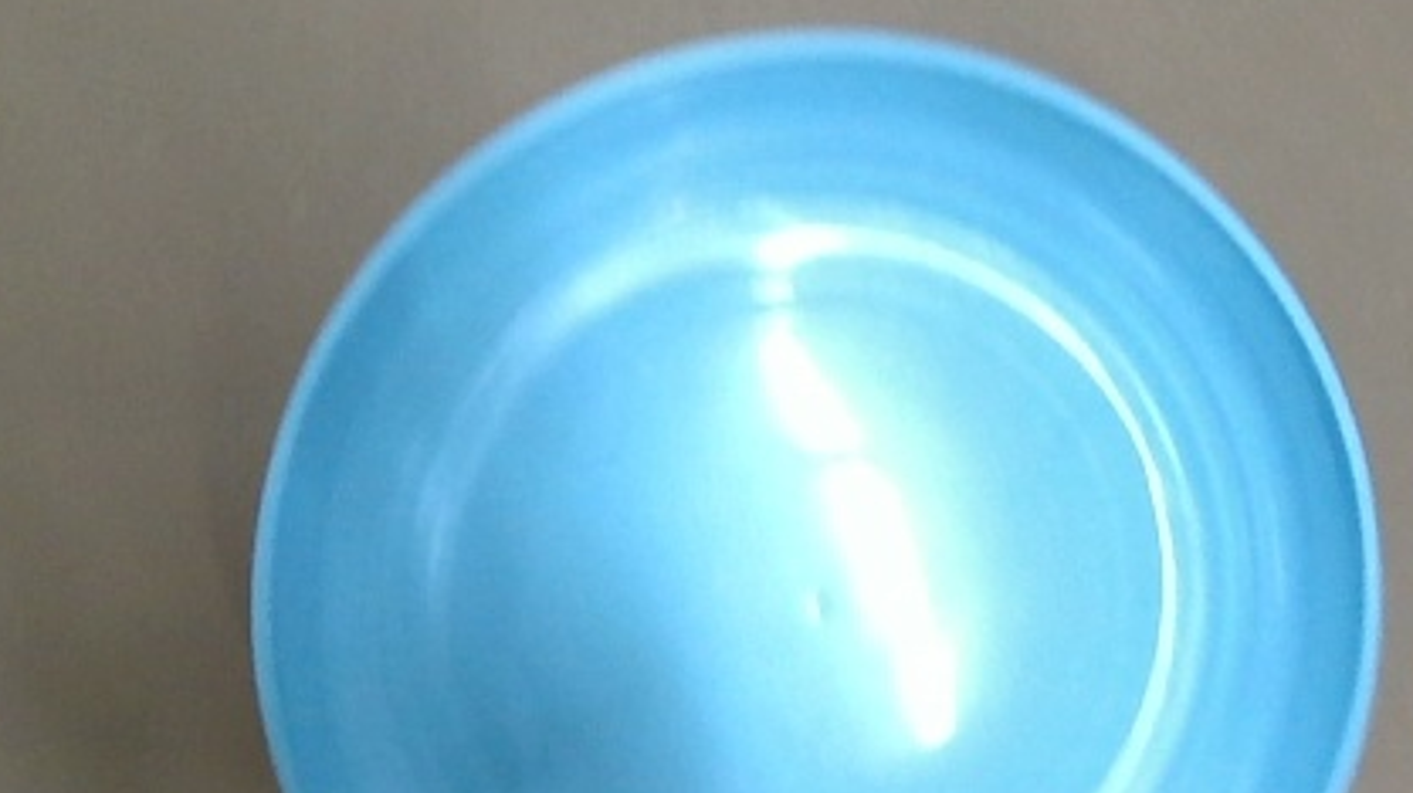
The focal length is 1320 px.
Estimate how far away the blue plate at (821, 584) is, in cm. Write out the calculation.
Real size ≈ 19.8 cm
Edges: (276, 458), (1367, 702)
Apparent size = √((1367 - 276)² + (702 - 458)²) = 1118 px
Depth = focal length · real size / apparent size = 1320 · 19.8 / 1118 = 23.4 cm
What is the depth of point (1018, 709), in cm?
25.5
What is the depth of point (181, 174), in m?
0.240
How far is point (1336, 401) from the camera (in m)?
0.232
